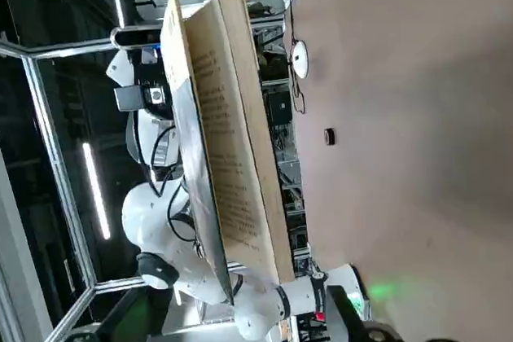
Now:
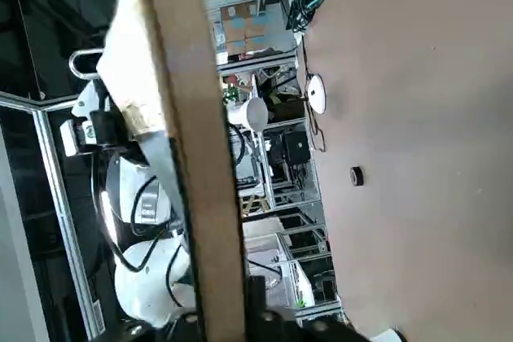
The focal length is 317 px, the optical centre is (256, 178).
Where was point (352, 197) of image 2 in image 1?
[325, 155]
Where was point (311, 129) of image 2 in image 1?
[293, 91]
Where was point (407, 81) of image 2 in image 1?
[373, 57]
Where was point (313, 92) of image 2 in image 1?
[297, 57]
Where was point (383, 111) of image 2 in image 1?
[354, 81]
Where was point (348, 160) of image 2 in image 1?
[323, 122]
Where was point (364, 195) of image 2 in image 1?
[334, 154]
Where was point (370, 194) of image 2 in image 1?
[339, 152]
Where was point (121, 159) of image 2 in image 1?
[140, 111]
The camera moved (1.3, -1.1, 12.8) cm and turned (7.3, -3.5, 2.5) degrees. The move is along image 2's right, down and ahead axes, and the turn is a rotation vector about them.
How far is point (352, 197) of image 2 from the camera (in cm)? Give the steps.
Same point in image 1: (325, 155)
Lens distortion: small
With the camera's turn undone = (325, 155) rotated by (-7.3, 3.5, -2.5) degrees = (345, 192)
Shift in x = 345 − 352 = -7 px, too small to triangulate
Depth by eye ≈ 100.2 cm
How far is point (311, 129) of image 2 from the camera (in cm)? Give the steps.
Same point in image 1: (293, 91)
Lens distortion: small
With the camera's turn undone = (293, 91) rotated by (-7.3, 3.5, -2.5) degrees = (309, 131)
Shift in x = 309 − 311 = -2 px, too small to triangulate
Depth by eye ≈ 136.4 cm
